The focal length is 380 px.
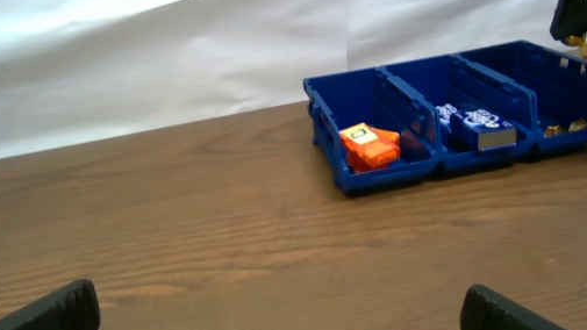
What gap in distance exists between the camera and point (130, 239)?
0.38 meters

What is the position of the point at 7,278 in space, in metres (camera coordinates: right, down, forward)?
(-0.279, 0.111, 0.348)

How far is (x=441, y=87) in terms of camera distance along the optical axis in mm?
516

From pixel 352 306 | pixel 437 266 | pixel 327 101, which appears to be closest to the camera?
pixel 352 306

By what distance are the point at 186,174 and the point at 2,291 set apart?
223mm

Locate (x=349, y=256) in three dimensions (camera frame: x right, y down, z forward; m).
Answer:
(0.048, 0.080, 0.332)

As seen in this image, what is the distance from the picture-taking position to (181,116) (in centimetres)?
61.1

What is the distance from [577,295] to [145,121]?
1.884ft

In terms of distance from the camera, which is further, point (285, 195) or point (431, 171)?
point (285, 195)

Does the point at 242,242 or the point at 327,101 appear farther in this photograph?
the point at 327,101

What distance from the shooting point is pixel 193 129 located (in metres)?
0.59

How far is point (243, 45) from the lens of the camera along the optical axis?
0.57 m

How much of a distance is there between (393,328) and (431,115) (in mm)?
200

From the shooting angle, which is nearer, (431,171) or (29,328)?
(29,328)

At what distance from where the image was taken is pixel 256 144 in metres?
0.53

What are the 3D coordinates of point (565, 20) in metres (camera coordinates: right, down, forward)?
(0.260, -0.139, 0.375)

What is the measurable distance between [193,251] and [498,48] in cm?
45.9

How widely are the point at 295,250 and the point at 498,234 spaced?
0.18 metres

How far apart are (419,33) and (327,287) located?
1.534 feet

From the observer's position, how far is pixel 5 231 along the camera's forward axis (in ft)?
1.36

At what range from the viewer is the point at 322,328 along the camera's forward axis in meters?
0.27

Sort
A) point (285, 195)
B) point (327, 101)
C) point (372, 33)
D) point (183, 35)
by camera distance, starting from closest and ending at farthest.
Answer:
point (285, 195) < point (327, 101) < point (183, 35) < point (372, 33)

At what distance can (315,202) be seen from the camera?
1.312 feet
